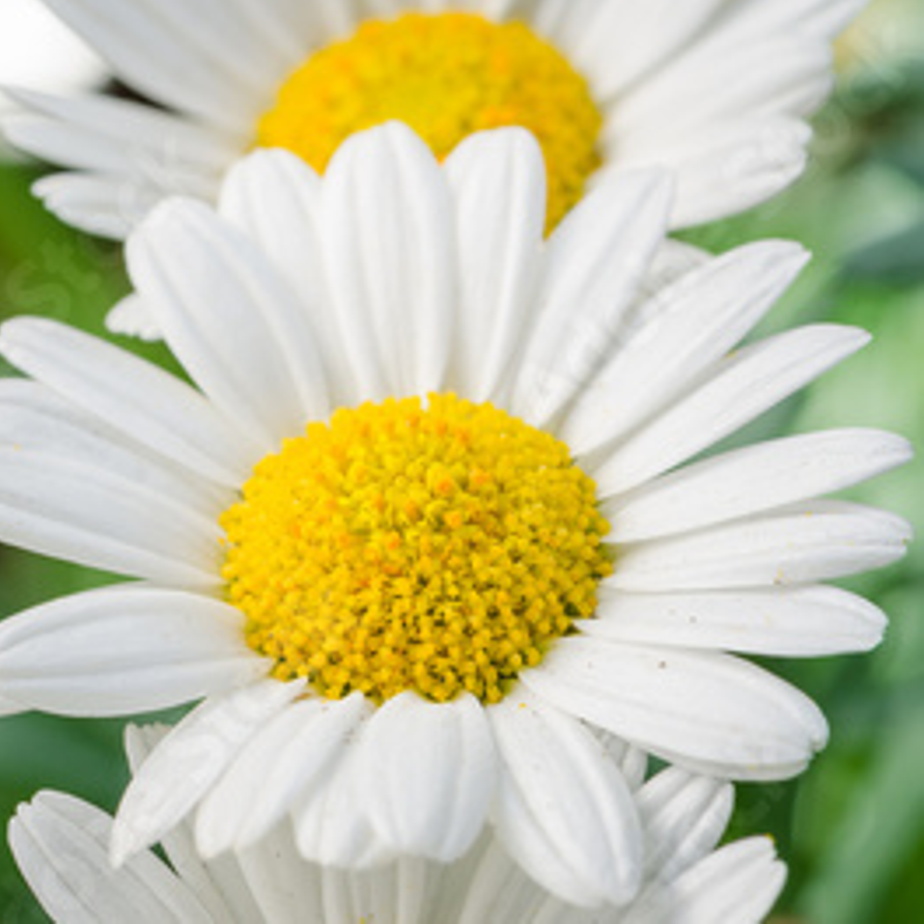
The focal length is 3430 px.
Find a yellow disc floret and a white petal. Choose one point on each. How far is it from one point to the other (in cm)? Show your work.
Yellow disc floret: at (414, 551), depth ≈ 15.4 cm
White petal: at (684, 705), depth ≈ 14.3 cm
Offset across the image ≈ 1.2 cm
Depth offset = 15.4 − 14.3 = 1.1 cm
Distance = √(offset across the image² + depth offset²) = √(1.2² + 1.1²) = 1.6 cm
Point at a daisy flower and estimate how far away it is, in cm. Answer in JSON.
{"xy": [421, 512], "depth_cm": 15.5}
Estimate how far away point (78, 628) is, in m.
0.147
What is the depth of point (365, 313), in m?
0.161
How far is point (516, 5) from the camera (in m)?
0.189
